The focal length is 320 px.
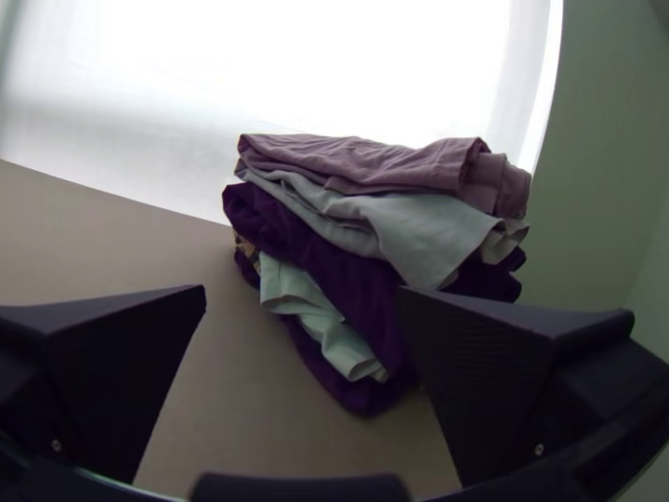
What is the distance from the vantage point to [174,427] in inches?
6.78

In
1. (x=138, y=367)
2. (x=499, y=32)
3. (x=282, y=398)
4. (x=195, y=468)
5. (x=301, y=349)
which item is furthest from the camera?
(x=499, y=32)

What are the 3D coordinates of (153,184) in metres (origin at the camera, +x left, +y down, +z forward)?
(0.364, -0.128, 0.561)

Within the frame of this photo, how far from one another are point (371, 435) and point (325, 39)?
0.615 metres

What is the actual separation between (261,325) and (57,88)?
687 millimetres

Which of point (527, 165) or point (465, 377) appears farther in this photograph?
point (527, 165)

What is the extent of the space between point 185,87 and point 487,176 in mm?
544

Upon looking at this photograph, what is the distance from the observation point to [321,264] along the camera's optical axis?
282mm

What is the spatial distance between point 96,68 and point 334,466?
756 mm

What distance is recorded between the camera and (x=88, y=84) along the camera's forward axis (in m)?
0.448

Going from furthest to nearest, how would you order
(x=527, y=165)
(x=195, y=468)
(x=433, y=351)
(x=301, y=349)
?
1. (x=527, y=165)
2. (x=301, y=349)
3. (x=195, y=468)
4. (x=433, y=351)

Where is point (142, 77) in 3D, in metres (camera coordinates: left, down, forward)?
(0.371, -0.332, 0.472)

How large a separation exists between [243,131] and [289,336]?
41.2 cm

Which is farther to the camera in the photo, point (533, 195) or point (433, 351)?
point (533, 195)

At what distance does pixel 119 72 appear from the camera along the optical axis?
456 mm

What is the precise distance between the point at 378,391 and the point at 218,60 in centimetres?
58.6

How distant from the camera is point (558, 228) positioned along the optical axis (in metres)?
0.716

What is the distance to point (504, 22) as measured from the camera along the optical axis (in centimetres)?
52.6

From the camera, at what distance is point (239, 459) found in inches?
6.69

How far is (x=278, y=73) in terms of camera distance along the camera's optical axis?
0.522 metres

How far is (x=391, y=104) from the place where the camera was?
0.579m

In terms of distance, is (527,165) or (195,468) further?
(527,165)

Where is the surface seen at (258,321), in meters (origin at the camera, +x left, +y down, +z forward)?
(0.077, 0.074, 0.320)
